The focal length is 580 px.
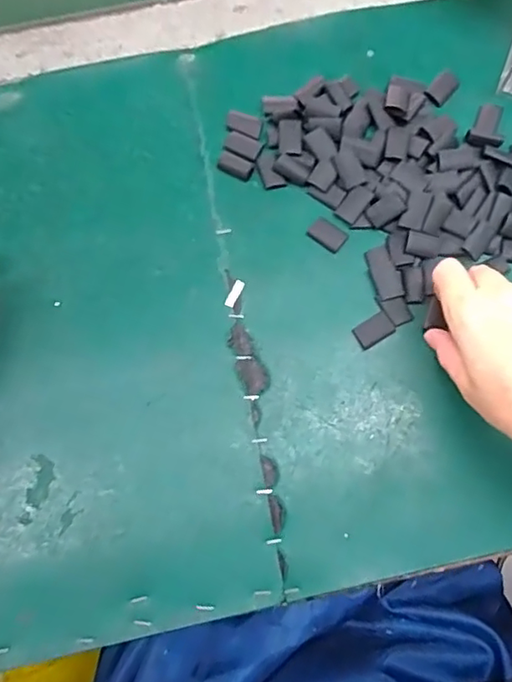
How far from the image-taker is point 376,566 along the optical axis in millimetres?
344

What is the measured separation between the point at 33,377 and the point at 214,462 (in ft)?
0.434

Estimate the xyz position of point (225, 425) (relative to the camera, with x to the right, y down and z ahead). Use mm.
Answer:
(-19, 55, 372)

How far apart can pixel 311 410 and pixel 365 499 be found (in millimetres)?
65

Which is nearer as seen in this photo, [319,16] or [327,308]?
[327,308]

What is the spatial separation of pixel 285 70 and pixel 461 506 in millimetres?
327

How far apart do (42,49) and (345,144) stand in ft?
0.785

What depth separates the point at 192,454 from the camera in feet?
1.212

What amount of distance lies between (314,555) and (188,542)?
0.079 m

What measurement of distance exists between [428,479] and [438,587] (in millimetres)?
151

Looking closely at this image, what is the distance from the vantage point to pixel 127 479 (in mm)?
369

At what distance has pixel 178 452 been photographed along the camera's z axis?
0.370 metres

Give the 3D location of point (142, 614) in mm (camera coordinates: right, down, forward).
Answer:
(-68, 165, 348)

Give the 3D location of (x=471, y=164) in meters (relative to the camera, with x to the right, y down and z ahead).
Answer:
(0.148, -0.121, 0.391)

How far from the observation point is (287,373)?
1.234 ft

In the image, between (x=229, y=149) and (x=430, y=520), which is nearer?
(x=430, y=520)

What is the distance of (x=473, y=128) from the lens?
15.99 inches

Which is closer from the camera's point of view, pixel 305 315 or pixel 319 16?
pixel 305 315

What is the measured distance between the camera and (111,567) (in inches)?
14.05

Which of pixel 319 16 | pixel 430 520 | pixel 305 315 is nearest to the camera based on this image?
pixel 430 520

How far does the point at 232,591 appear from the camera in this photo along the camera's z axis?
1.145 feet

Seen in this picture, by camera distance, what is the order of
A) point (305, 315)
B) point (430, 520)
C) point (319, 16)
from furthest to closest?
point (319, 16) > point (305, 315) > point (430, 520)

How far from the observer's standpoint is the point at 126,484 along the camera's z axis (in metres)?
0.368
